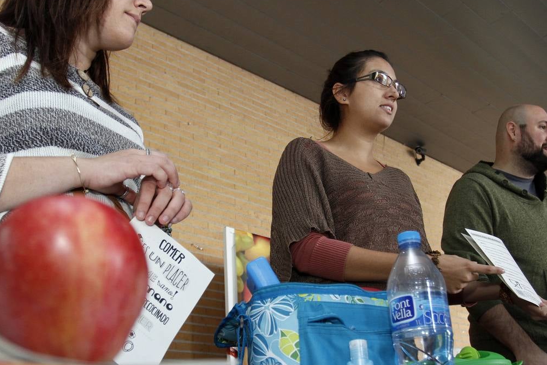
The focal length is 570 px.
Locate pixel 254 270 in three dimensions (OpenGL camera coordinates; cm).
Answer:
(-3, -15, -98)

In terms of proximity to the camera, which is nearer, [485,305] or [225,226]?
[485,305]

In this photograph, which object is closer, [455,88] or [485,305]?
[485,305]

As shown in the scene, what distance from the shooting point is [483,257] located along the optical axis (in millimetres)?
1175

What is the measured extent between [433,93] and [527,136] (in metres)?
2.76

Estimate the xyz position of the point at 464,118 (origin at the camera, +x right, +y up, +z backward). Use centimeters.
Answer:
(178, 59, -535)

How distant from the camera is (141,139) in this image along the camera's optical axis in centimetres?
116

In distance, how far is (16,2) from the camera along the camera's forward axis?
1.02 meters

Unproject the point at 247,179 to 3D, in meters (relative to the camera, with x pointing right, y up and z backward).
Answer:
(-0.21, 0.02, -4.52)

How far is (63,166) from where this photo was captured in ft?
2.45

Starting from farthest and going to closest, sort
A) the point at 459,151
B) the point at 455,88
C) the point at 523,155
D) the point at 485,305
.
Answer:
1. the point at 459,151
2. the point at 455,88
3. the point at 523,155
4. the point at 485,305

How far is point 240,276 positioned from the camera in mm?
3834

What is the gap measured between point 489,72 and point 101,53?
4069 millimetres

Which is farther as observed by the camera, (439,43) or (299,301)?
(439,43)

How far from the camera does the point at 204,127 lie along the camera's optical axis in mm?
4378

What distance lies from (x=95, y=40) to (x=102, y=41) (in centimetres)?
1

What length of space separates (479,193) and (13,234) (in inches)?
67.1

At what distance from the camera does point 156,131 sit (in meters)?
4.06

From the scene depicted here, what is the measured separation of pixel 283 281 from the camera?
1324mm

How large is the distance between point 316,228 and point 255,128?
11.5ft

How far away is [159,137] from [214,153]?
0.48m

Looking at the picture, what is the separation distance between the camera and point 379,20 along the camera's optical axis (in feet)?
13.5

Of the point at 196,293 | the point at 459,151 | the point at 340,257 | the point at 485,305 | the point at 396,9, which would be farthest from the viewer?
the point at 459,151
